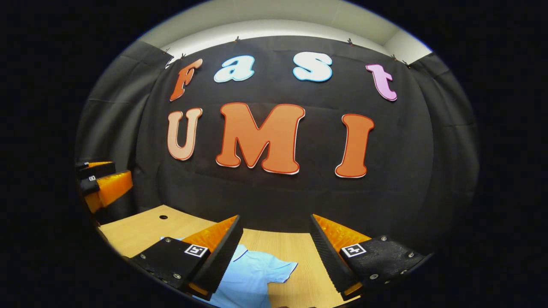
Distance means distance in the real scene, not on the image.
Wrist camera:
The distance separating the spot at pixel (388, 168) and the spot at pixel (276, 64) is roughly 78cm.
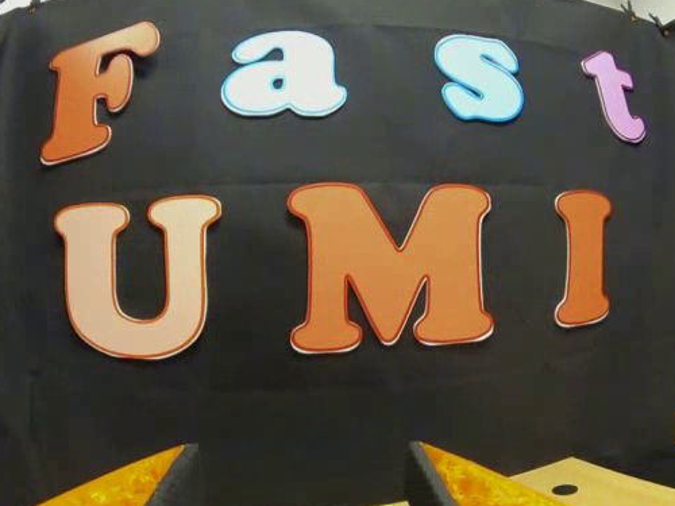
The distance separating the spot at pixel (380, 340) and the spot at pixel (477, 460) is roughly 37cm.
